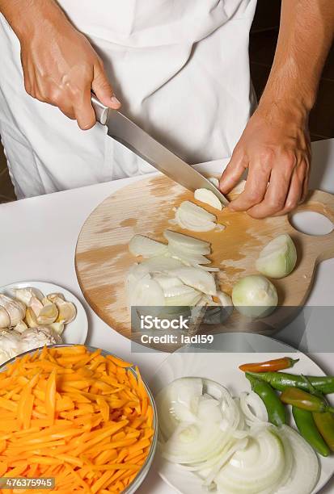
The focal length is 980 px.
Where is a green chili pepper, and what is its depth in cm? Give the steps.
Position in the image: (269, 400)
Endpoints: (247, 373), (284, 423)
Span in the image = sqrt((284 - 247)^2 + (423 - 373)^2) = 62 px
Real span: about 6.3 cm
Distance = focal length * real span / span in the image = 980 * 6.3 / 62 = 99.6 cm
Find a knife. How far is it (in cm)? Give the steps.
Position in the image: (151, 149)
Endpoints: (91, 102), (226, 204)
Span in the image = sqrt((226 - 91)^2 + (204 - 102)^2) = 169 px
Real span: about 21.0 cm
Distance = focal length * real span / span in the image = 980 * 21.0 / 169 = 121.8 cm
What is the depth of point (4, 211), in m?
1.295
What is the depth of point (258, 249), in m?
1.207
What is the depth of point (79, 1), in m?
1.280
